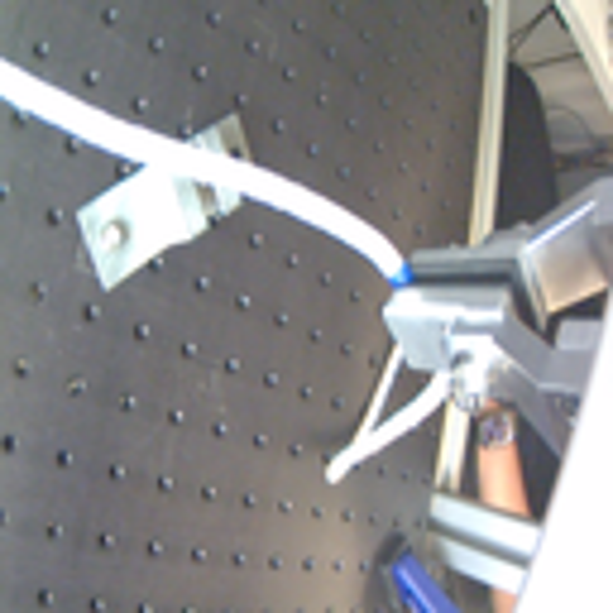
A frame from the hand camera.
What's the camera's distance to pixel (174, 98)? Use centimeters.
23.2
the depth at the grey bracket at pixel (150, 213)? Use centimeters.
22.2
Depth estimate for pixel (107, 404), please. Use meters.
0.214
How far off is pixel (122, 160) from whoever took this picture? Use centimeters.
21.6
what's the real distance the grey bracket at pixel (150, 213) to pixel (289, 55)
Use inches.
4.3
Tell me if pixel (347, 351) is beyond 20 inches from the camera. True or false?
False.
